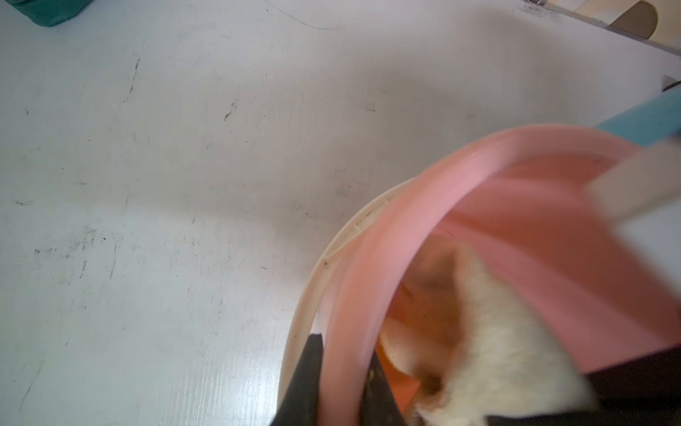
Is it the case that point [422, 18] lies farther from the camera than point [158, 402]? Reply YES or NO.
YES.
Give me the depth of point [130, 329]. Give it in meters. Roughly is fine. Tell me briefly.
Somewhere near 0.21 m.
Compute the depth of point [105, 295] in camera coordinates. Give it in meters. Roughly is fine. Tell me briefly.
0.21 m.
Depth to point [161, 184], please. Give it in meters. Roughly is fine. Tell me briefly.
Estimated at 0.23 m.
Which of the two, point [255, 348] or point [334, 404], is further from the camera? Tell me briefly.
Looks like point [255, 348].
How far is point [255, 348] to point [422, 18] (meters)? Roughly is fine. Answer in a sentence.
I'd say 0.43 m.
